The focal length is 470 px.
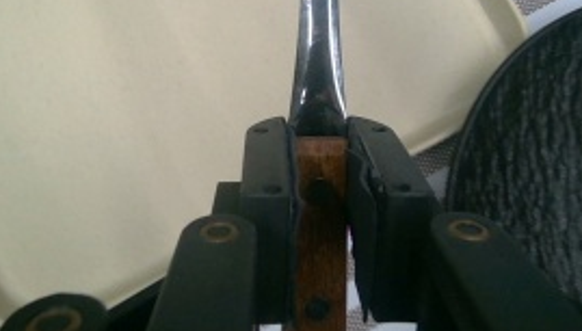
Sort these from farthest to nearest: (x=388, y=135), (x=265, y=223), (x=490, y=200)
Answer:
(x=490, y=200) > (x=388, y=135) > (x=265, y=223)

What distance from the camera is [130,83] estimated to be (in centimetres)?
21.2

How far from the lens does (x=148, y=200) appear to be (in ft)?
0.69

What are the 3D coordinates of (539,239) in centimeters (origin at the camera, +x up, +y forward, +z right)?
(-3.1, 20.9, 10.8)

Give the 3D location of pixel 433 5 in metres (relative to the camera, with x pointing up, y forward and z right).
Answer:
(0.078, 0.224, 0.069)

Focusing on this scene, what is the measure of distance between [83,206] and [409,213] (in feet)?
0.56

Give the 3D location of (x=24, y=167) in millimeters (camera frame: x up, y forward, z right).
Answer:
(-1, 206, -120)

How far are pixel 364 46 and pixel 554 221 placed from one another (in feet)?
0.38

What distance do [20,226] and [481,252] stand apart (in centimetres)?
20.0

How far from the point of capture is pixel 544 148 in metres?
0.21

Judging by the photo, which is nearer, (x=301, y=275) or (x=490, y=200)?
(x=301, y=275)

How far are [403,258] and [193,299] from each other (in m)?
0.04

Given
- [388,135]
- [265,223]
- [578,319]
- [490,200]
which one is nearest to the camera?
[578,319]

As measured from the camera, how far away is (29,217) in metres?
0.20

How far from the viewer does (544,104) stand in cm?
20.9

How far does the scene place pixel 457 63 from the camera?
223 millimetres

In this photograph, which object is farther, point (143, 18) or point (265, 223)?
point (143, 18)

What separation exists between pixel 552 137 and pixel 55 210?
8.78 inches

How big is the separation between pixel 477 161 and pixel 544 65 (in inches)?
2.09

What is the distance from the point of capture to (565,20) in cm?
20.4

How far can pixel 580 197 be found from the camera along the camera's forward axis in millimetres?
214

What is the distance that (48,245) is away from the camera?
20.5cm

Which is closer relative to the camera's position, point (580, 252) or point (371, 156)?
point (371, 156)
